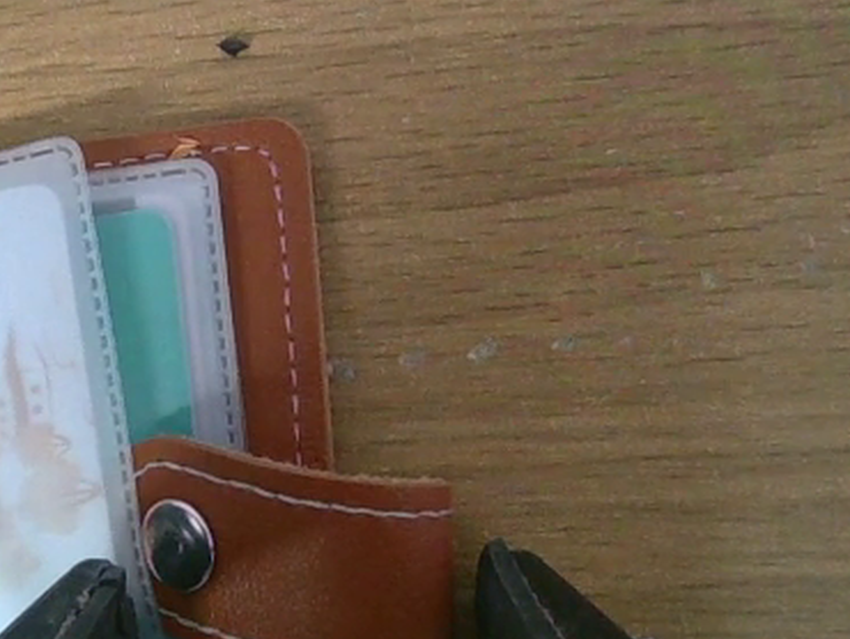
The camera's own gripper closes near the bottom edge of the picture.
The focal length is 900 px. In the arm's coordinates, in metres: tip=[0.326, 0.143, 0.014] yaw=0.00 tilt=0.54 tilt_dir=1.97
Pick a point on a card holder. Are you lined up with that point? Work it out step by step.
Card holder: pixel (325, 601)
Going straight down, the gripper lands at: (309, 609)
Offset right in the picture: about 0.004 m
Offset up in the picture: about 0.003 m
Picture right, in the arm's axes = (cos(yaw), sin(yaw)) = (cos(0.00), sin(0.00)) = (1.000, 0.000)
Picture up, in the arm's axes = (-sin(yaw), cos(yaw)) = (0.000, 1.000)
Move = offset right * picture right + offset up * picture up = 0.004 * (1.000, 0.000) + 0.003 * (0.000, 1.000) = (0.004, 0.003) m
Target = tip + move = (0.326, 0.143) + (0.004, 0.003) = (0.330, 0.146) m
Length of the move = sqrt(0.004^2 + 0.003^2) = 0.005 m
Lined up (within 0.02 m)? 0.005 < 0.02, so yes
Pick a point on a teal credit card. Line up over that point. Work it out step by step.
Teal credit card: pixel (141, 249)
Going straight down, the gripper lands at: (309, 609)
Offset right in the picture: about -0.018 m
Offset up in the picture: about 0.039 m
Picture right, in the arm's axes = (cos(yaw), sin(yaw)) = (cos(0.00), sin(0.00)) = (1.000, 0.000)
Picture up, in the arm's axes = (-sin(yaw), cos(yaw)) = (0.000, 1.000)
Move = offset right * picture right + offset up * picture up = -0.018 * (1.000, 0.000) + 0.039 * (0.000, 1.000) = (-0.018, 0.039) m
Target = tip + move = (0.326, 0.143) + (-0.018, 0.039) = (0.308, 0.182) m
Length of the move = sqrt((-0.018)^2 + 0.039^2) = 0.043 m
Lined up to begin with (within 0.02 m)? 0.043 >= 0.02, so no
